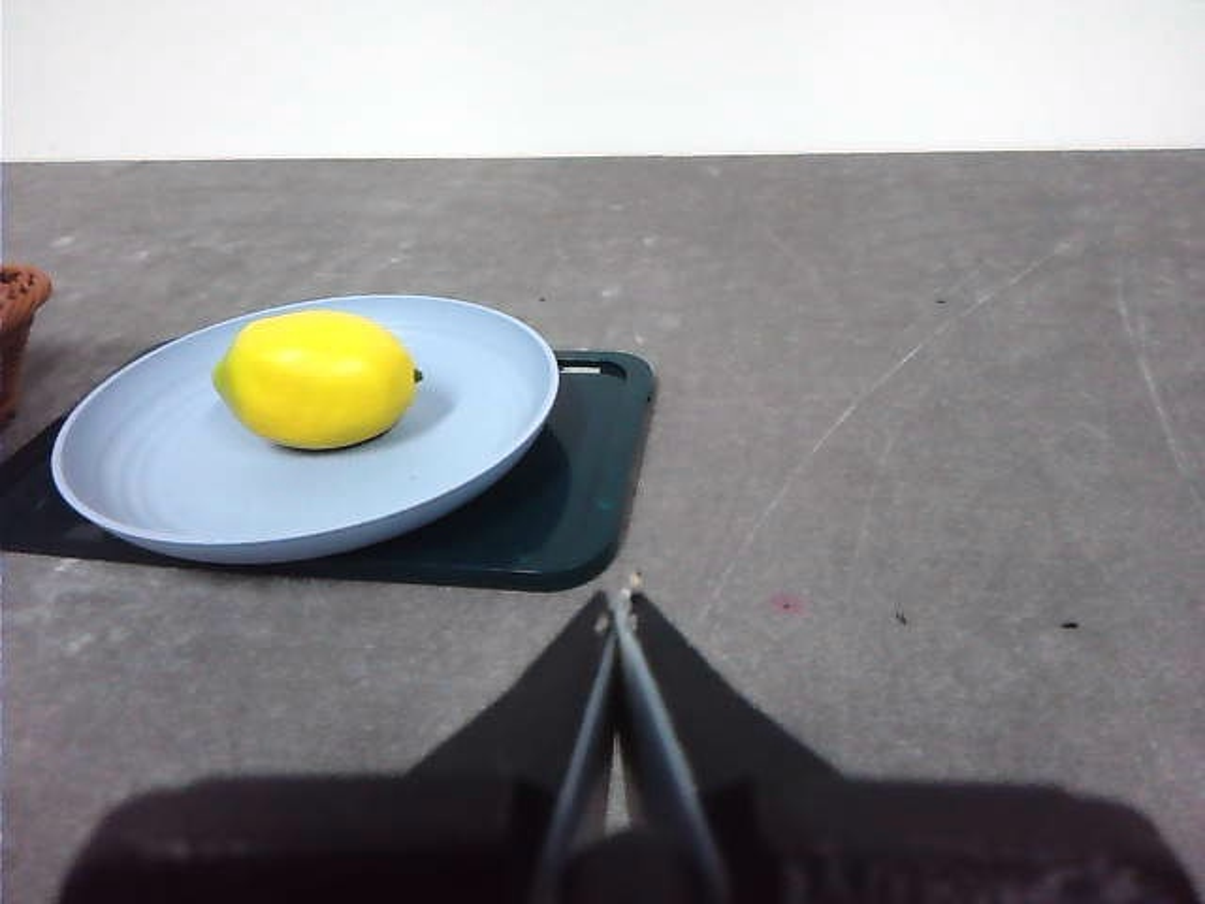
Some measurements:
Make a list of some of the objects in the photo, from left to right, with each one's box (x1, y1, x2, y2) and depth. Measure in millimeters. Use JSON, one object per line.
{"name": "black tray", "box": [0, 350, 653, 591], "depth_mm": 322}
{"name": "brown wicker basket", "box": [0, 264, 53, 426], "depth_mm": 387}
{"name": "light blue plate", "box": [51, 296, 559, 563], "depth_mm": 352}
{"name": "yellow lemon", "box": [213, 309, 422, 450], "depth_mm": 330}

